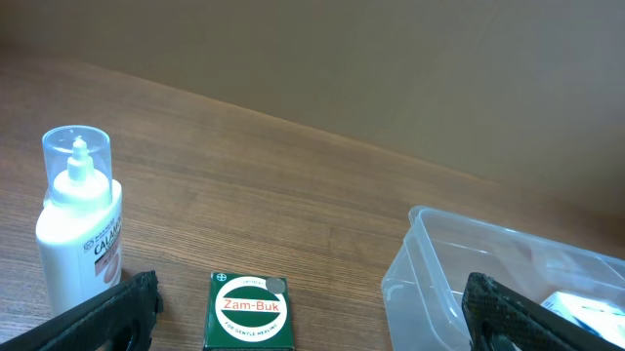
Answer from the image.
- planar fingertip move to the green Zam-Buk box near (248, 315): left by 4.8 cm, down by 12.5 cm
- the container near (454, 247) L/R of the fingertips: right
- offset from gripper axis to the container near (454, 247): right by 14.2 cm, down by 13.2 cm
